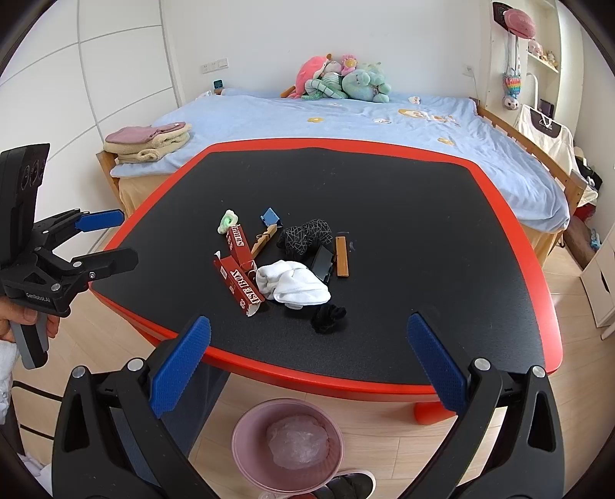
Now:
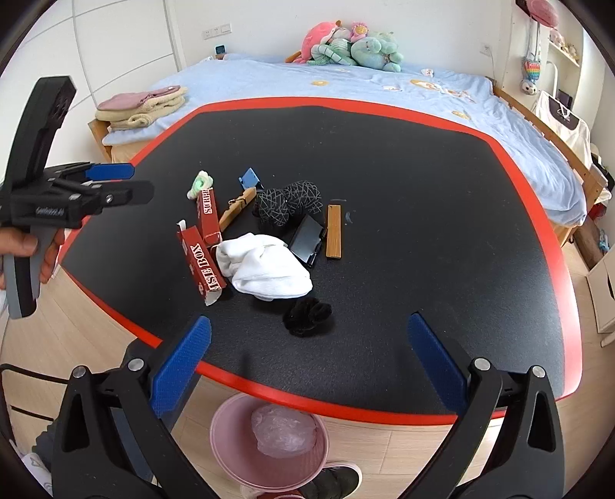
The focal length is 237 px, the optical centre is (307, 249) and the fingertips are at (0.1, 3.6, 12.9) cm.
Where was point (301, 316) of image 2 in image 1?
[325, 317]
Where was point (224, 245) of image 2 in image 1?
[262, 269]
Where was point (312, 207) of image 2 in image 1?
[324, 239]
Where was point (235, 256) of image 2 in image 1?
[273, 277]
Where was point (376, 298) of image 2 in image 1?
[377, 303]
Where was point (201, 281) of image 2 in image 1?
[243, 298]
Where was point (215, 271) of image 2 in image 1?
[254, 289]
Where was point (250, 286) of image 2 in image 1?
[287, 297]
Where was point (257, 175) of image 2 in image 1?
[277, 214]
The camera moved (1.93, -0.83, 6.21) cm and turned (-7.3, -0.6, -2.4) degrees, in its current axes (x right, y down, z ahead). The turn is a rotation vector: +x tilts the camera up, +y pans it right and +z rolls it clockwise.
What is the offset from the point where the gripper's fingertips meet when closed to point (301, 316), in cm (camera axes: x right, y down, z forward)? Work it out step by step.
Match in image 1: (325, 317)
Lens distortion: small
With the camera's turn undone = (325, 317) rotated by (7.3, 0.6, 2.4) degrees = (325, 286)
Disparity in y = 286 - 316 = -30 px
Pixels from centre = 286 - 249 = 37 px
Depth = (focal length · move down - pixels from centre · move ahead) / disparity = (237 · (-0.83) - 37 · 6.21) / (-30) = (-196.71 - 229.77) / (-30) = -426.48 / (-30) = 14.2 cm
Right of the camera = (x - centre x) · depth / focal length = (301 - 307) · 14.2 / 237 = -0.4 cm
Down from the camera = (y - centre y) · depth / focal length = (316 - 249) · 14.2 / 237 = 4.0 cm
From the fingertips = (right, down, depth) - fingertips = (-0.4, 4.0, 14.2) - (0.1, 3.6, 12.9) = (-0.5, 0.4, 1.3) cm
Between the fingers? maybe
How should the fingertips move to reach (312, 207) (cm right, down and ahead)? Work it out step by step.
Match in image 1: (324, 239)
Lens distortion: small
With the camera's turn undone = (324, 239) rotated by (7.3, 0.6, 2.4) degrees = (328, 209)
Disparity in x = 328 - 312 = 16 px
Pixels from centre = 328 - 307 = 21 px
Depth = (focal length · move right - pixels from centre · move ahead) / disparity = (237 · 1.93 - 21 · 6.21) / 16 = (457.41 - 130.41) / 16 = 327 / 16 = 20.4 cm
Right of the camera = (x - centre x) · depth / focal length = (312 - 307) · 20.4 / 237 = 0.4 cm
Down from the camera = (y - centre y) · depth / focal length = (207 - 249) · 20.4 / 237 = -3.6 cm
From the fingertips = (right, down, depth) - fingertips = (0.4, -3.6, 20.4) - (0.1, 3.6, 12.9) = (0.3, -7.2, 7.5) cm
Between the fingers? no
